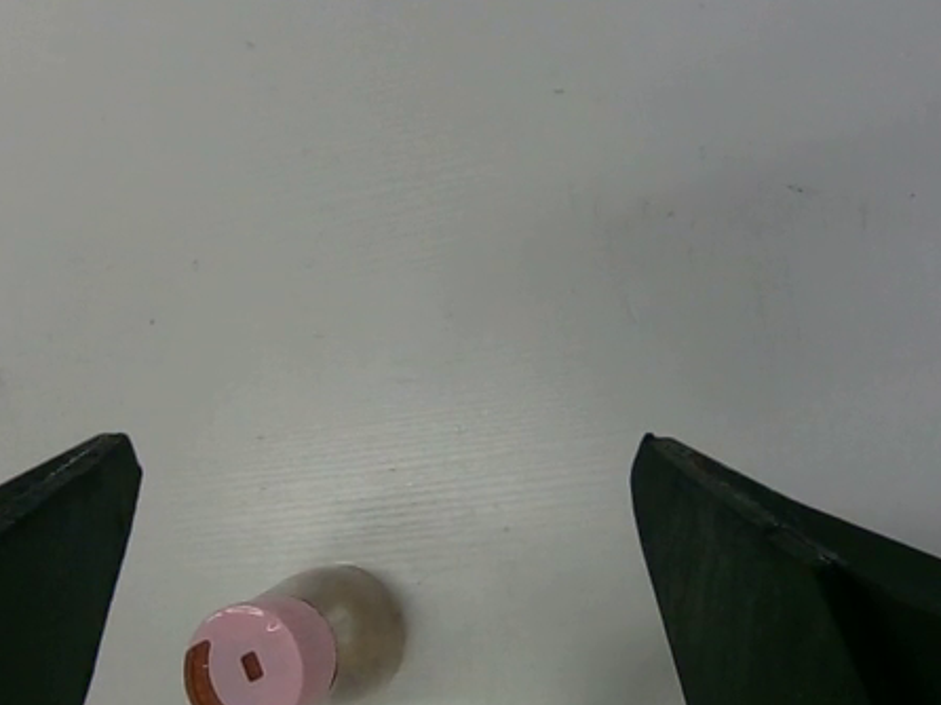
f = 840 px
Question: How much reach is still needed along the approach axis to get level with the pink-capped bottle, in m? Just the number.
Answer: 0.024

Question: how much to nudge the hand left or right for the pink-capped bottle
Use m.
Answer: left by 0.031

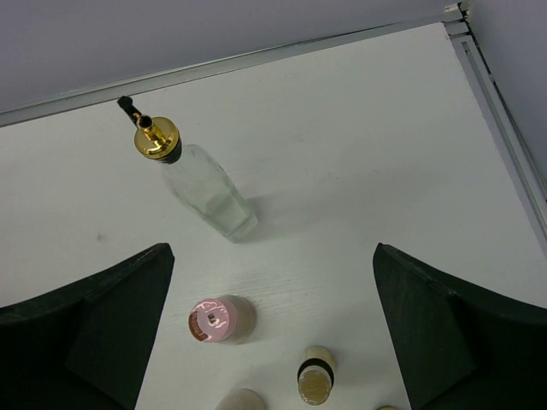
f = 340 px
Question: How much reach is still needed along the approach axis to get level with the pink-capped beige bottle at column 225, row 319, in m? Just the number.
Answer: 0.061

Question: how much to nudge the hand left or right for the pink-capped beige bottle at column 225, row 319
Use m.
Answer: left by 0.049

